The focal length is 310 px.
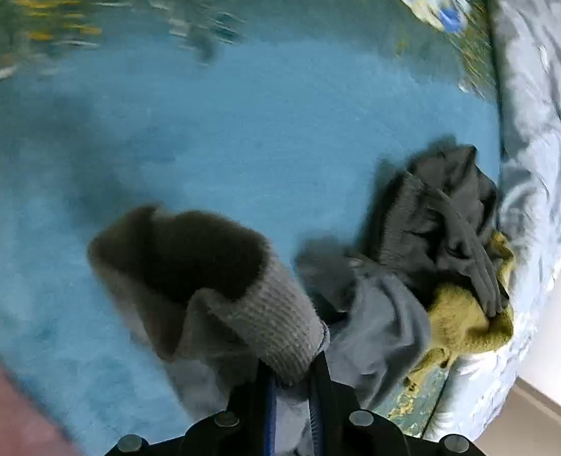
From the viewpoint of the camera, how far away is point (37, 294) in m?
0.18

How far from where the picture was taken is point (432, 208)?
31.6cm

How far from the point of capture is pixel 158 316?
117 mm

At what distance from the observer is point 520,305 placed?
58.1 cm

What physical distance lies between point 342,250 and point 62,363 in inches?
11.91

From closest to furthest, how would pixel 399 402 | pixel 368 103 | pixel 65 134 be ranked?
1. pixel 65 134
2. pixel 368 103
3. pixel 399 402

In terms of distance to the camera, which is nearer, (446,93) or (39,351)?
(39,351)

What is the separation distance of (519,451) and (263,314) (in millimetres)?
2254

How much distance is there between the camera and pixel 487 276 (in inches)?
13.10

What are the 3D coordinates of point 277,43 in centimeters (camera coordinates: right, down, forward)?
(-0.3, -16.1, 23.7)

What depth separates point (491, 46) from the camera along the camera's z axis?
1.295 ft

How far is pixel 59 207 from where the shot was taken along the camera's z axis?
18.5cm

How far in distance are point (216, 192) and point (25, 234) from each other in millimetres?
157

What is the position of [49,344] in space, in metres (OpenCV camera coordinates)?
(-0.195, 0.087, 0.195)

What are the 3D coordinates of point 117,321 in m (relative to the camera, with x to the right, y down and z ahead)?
(-0.136, 0.072, 0.226)

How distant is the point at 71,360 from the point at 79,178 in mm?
152

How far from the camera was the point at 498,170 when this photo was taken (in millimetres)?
492

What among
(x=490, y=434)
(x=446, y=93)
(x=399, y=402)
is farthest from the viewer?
(x=490, y=434)

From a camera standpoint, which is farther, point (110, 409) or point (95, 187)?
point (110, 409)

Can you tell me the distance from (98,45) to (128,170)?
0.330 feet

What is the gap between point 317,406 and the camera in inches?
3.11

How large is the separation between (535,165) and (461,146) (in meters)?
0.24
